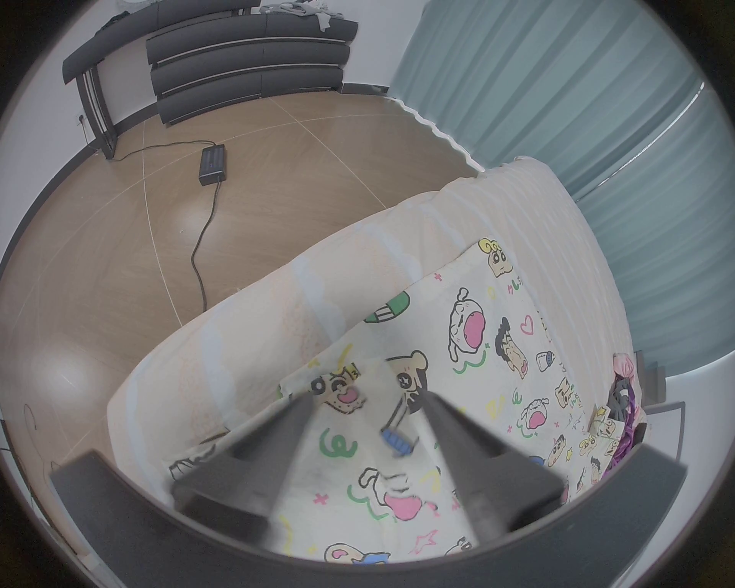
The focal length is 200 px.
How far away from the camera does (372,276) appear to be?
0.486ft

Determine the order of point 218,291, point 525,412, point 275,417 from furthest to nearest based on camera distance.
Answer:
point 218,291 → point 525,412 → point 275,417

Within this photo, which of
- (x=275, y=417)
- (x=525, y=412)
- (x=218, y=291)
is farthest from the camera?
(x=218, y=291)

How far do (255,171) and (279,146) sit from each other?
20.1 centimetres

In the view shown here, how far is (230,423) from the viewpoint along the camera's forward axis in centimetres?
8.4

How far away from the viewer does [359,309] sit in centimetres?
13.3

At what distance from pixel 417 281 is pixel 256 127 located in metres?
1.155

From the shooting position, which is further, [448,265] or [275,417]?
[448,265]

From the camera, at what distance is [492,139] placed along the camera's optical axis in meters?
1.007

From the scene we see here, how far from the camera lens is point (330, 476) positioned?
3.22 inches

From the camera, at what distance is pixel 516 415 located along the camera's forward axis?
0.136 m

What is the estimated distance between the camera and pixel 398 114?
1.179 metres

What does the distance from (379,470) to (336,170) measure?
927mm

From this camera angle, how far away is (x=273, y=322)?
0.388 feet

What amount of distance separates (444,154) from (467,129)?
320 millimetres

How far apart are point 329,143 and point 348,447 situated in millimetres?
1101

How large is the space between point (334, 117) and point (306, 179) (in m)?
0.629

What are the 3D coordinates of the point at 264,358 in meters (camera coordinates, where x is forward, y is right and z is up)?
(0.106, -0.060, -0.038)

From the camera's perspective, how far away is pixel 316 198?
676 millimetres

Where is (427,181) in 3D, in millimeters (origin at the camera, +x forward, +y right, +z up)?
(931, 315, 592)

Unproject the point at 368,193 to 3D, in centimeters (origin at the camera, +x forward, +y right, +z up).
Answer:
(76.4, 0.5, 41.6)

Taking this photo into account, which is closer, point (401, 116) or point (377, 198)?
point (377, 198)

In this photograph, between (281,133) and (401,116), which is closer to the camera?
(281,133)
